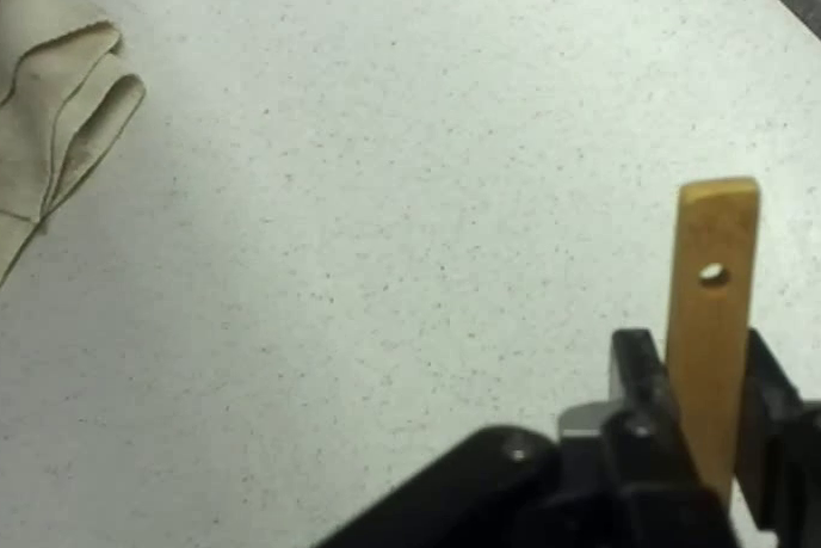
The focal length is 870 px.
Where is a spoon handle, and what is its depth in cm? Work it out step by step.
Location: (710, 314)
Edges: (666, 334), (747, 341)
Size in pixels = sqrt((747 - 666)^2 + (341 - 334)^2) = 81 px
Physical size: about 1.3 cm
Distance = focal length * physical size / size in pixels = 870 * 1.3 / 81 = 14.0 cm
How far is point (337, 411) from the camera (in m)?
0.361
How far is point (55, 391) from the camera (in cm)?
39.8
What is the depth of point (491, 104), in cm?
39.6
